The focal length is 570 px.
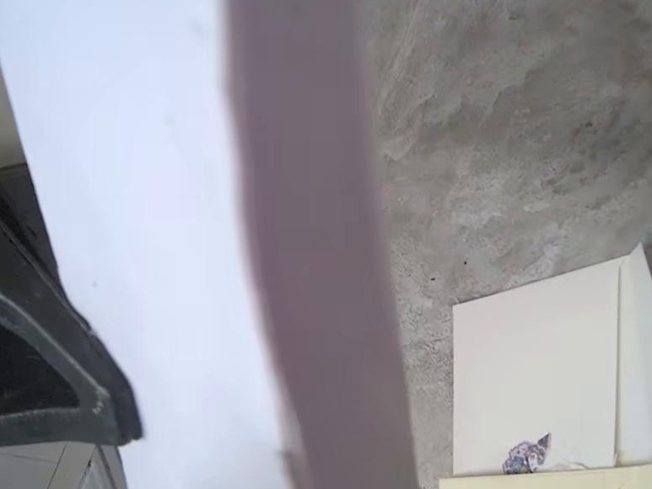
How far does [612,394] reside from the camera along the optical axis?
0.275 m

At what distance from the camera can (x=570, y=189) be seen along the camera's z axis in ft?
1.117

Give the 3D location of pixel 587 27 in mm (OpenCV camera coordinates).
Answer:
(167, -126, 377)

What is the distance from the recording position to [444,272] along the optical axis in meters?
0.395

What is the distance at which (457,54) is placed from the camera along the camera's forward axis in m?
0.469

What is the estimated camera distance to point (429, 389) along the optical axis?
1.200ft

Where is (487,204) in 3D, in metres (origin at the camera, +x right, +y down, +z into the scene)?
(0.109, -0.022, 0.387)

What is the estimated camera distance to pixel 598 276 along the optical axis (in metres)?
0.305

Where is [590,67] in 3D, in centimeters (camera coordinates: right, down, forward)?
(16.4, -9.9, 36.2)

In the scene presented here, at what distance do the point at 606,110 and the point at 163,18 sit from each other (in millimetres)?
345

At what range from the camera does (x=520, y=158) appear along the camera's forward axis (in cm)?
38.0

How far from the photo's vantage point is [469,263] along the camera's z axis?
14.95 inches

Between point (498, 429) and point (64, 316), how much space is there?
263 mm

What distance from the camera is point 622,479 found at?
0.841 ft
